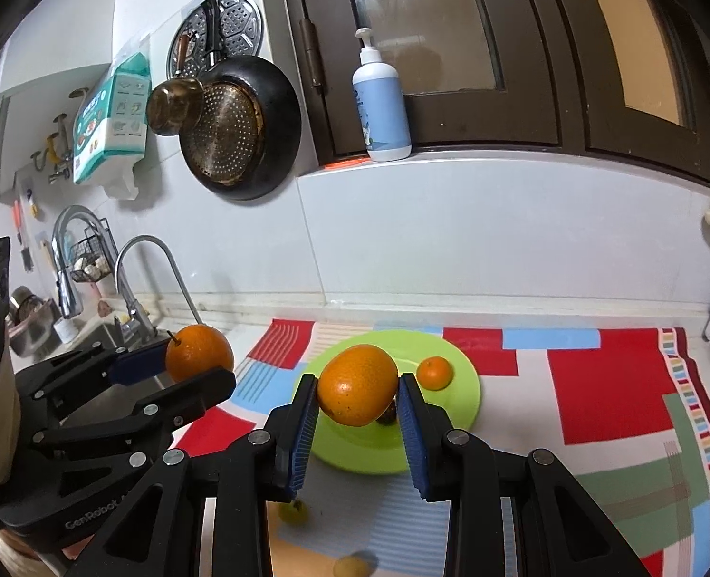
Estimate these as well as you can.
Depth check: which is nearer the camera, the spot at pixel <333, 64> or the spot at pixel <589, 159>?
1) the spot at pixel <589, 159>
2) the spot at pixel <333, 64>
1
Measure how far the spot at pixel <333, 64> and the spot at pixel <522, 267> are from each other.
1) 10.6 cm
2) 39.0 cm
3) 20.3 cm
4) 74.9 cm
2
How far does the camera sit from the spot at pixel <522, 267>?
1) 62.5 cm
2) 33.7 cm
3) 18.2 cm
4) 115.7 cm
2
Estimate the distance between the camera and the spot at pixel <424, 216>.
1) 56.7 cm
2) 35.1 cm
2
